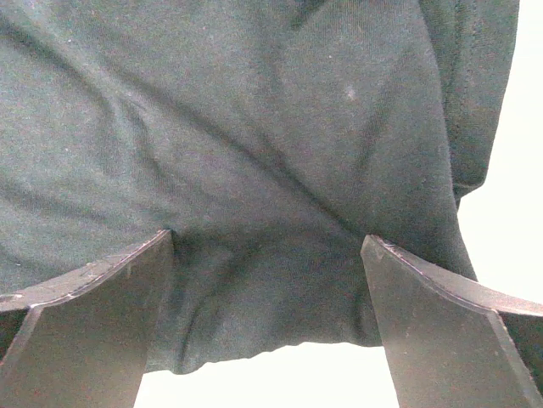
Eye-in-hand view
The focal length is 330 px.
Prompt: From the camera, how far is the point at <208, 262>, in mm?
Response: It's roughly 156 millimeters from the lens.

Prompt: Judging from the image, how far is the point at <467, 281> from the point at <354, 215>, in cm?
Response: Around 5.8 centimeters.

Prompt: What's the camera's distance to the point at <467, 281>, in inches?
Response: Looks like 3.6 inches.

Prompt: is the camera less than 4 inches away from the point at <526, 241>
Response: no

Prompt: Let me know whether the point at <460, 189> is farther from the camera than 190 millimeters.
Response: no

